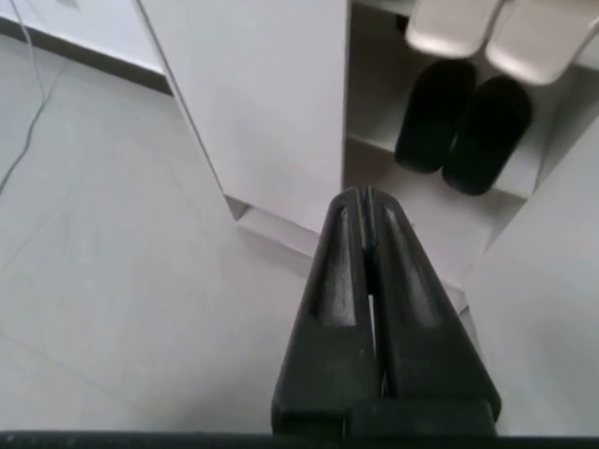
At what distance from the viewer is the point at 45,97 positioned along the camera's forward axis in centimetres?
132.6

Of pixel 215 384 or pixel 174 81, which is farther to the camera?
pixel 215 384

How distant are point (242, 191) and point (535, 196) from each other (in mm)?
566

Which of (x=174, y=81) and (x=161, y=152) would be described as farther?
(x=161, y=152)

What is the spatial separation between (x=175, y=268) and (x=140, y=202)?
22.7 centimetres

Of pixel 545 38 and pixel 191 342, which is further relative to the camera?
pixel 191 342

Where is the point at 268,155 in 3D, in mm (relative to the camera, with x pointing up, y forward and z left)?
(118, 701, 51)

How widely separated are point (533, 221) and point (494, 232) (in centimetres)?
28.6

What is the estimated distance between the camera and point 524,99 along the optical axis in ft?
2.10

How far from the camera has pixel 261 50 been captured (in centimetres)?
50.2

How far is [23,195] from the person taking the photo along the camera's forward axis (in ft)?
3.87

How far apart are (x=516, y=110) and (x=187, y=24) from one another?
0.49 meters

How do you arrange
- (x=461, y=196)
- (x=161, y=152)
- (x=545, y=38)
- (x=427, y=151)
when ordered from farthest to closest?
(x=161, y=152), (x=461, y=196), (x=427, y=151), (x=545, y=38)

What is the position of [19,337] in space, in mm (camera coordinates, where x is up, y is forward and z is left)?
(-265, 1012, 654)

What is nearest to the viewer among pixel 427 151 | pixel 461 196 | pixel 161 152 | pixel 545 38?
pixel 545 38

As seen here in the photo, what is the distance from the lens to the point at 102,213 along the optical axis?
1.13 meters

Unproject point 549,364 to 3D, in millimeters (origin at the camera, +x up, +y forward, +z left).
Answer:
(-184, 505, -327)

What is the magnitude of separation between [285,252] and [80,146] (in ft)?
2.28

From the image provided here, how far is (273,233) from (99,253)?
45.1 centimetres

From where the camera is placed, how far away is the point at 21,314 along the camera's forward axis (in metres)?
1.03

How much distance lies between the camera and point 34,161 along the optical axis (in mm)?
1226

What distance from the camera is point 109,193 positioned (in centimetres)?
115.7

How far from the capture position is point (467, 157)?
615 millimetres
